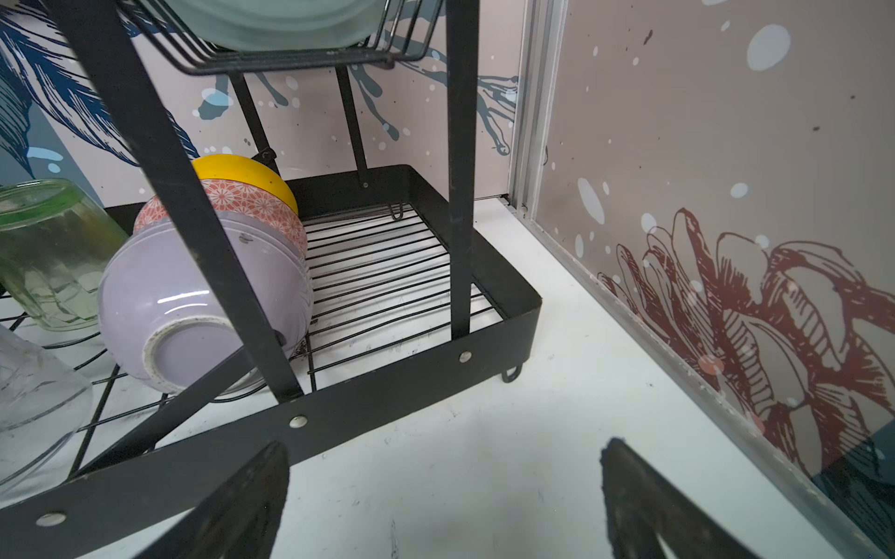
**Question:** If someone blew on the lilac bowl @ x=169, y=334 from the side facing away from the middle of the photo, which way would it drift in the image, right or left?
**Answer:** right

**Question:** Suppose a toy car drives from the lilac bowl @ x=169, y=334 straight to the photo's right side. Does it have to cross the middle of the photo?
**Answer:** yes

